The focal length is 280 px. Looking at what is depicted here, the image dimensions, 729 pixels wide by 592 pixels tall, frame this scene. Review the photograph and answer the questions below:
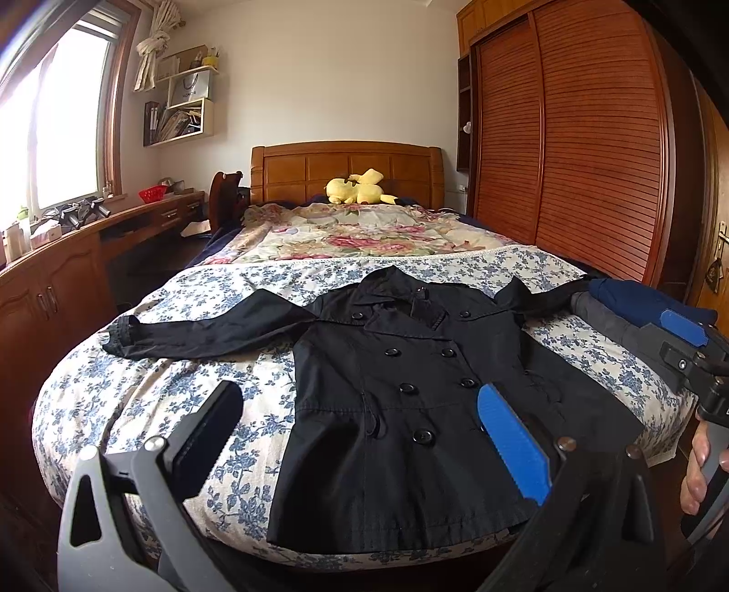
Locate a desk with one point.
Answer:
(69, 273)

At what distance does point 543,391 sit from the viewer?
0.338m

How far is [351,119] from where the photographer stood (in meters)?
1.794

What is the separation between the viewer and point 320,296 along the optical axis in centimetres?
64.2

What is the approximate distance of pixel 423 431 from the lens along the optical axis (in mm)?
297

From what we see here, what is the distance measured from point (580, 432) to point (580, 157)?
3.612 feet

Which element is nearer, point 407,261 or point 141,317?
point 141,317

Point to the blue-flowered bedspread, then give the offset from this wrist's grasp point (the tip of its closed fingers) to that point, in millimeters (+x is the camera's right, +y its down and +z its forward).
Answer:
(137, 401), offset (-349, 118, 180)

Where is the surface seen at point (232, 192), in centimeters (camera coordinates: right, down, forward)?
(-76.1, -65.0, 142.9)

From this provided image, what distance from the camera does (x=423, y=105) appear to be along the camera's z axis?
1.788 metres

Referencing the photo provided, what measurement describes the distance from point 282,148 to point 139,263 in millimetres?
1281

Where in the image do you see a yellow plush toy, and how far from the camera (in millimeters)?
(358, 187), 1799 millimeters

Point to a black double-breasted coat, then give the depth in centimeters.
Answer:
(401, 401), 35.3 centimeters

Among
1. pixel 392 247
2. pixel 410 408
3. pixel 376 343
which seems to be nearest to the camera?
pixel 410 408

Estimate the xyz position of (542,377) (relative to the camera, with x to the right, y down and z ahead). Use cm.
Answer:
(29.2, 12.0, 37.3)

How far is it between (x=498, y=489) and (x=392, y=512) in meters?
0.112

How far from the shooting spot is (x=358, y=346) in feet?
1.598

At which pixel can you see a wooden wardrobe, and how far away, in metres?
[570,137], 0.782 metres

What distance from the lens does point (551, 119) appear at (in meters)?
0.849

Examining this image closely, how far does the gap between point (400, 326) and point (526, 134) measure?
4.354 feet

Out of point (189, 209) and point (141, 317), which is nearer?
point (141, 317)

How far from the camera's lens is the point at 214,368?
42.4 centimetres
